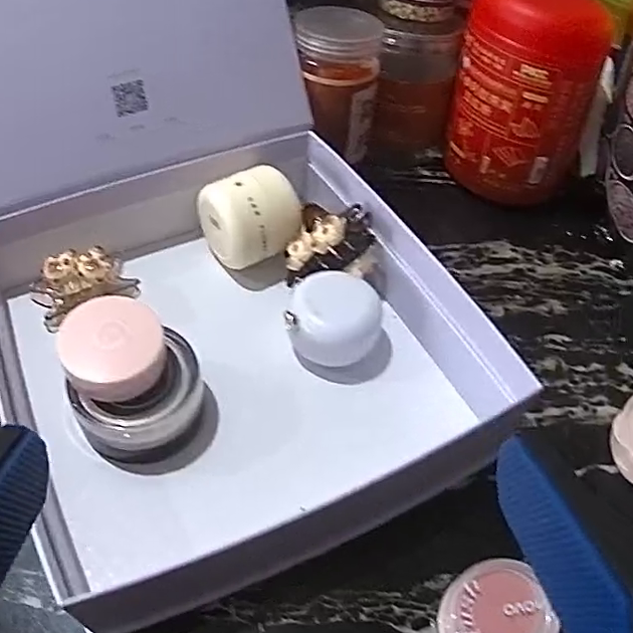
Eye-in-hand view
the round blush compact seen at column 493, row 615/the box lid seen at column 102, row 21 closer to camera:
The round blush compact
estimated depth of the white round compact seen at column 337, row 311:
12.2 inches
